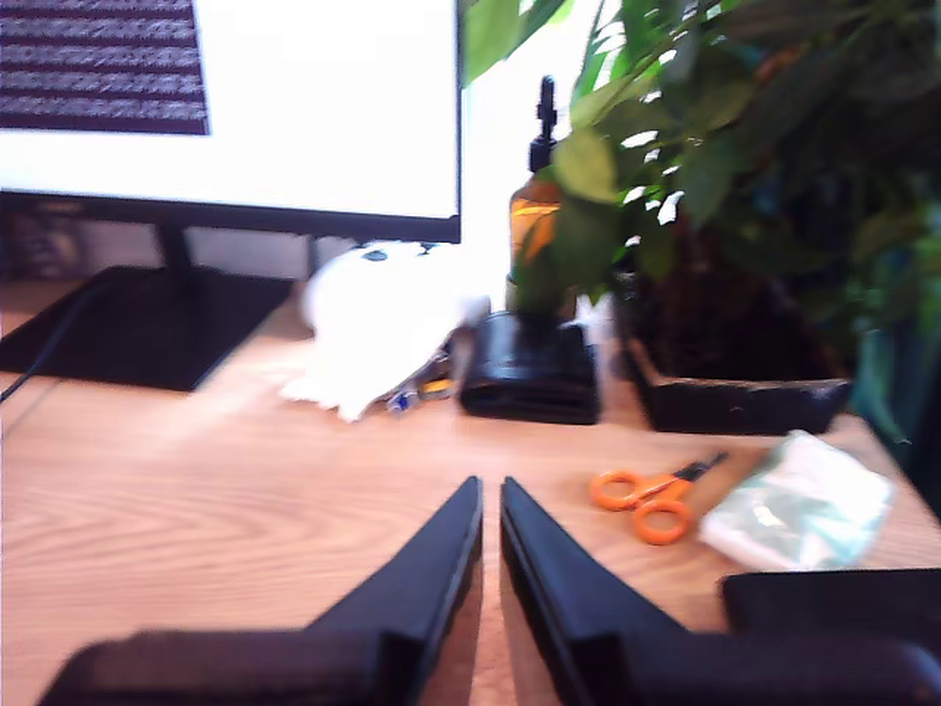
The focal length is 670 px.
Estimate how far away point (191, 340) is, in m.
0.529
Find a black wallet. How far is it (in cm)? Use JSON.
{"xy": [531, 371], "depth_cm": 45.1}
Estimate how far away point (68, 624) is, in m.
0.309
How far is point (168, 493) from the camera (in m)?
0.385
